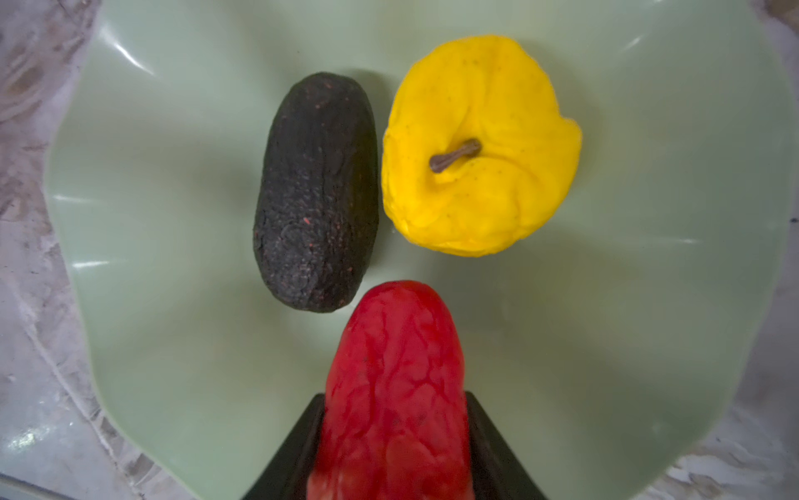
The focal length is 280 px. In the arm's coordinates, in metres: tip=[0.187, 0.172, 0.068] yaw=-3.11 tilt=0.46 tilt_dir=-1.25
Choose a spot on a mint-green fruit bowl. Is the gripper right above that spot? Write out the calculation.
Mint-green fruit bowl: at (675, 99)
Where the gripper would land: (390, 407)
Gap right in the picture ~ 0.087 m
Gap up in the picture ~ 0.093 m
Picture right, in the arm's axes = (cos(yaw), sin(yaw)) = (cos(-3.11), sin(-3.11)) = (-1.000, -0.032)
Picture up, in the arm's axes = (-sin(yaw), cos(yaw)) = (0.032, -1.000)
Move = gap right * picture right + gap up * picture up = 0.087 * (-1.000, -0.032) + 0.093 * (0.032, -1.000) = (-0.084, -0.096) m
New position = tip + move = (0.187, 0.172) + (-0.084, -0.096) = (0.103, 0.076) m
Distance to move = sqrt((-0.084)**2 + (-0.096)**2) = 0.128 m
Lined up (within 0.02 m)? 0.128 >= 0.02, so no
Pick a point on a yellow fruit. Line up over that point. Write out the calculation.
Yellow fruit: at (478, 91)
Where the gripper would land: (390, 407)
Gap right in the picture ~ 0.026 m
Gap up in the picture ~ 0.093 m
Picture right, in the arm's axes = (cos(yaw), sin(yaw)) = (cos(-3.11), sin(-3.11)) = (-1.000, -0.032)
Picture up, in the arm's axes = (-sin(yaw), cos(yaw)) = (0.032, -1.000)
Move = gap right * picture right + gap up * picture up = 0.026 * (-1.000, -0.032) + 0.093 * (0.032, -1.000) = (-0.023, -0.094) m
New position = tip + move = (0.187, 0.172) + (-0.023, -0.094) = (0.164, 0.078) m
Distance to move = sqrt((-0.023)**2 + (-0.094)**2) = 0.097 m
Lined up before moving (within 0.02 m)? 0.097 >= 0.02, so no
